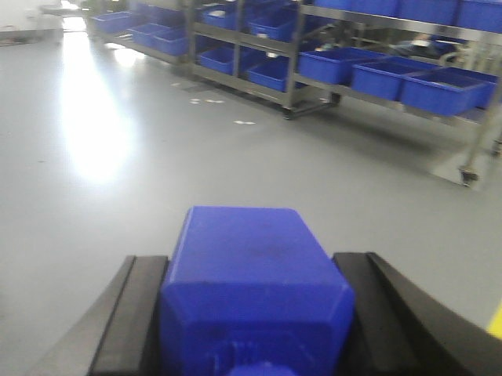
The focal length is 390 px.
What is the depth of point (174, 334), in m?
0.081
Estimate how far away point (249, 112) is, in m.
3.222
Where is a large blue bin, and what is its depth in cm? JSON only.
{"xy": [255, 301], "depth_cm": 8.3}
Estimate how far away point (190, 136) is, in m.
2.695
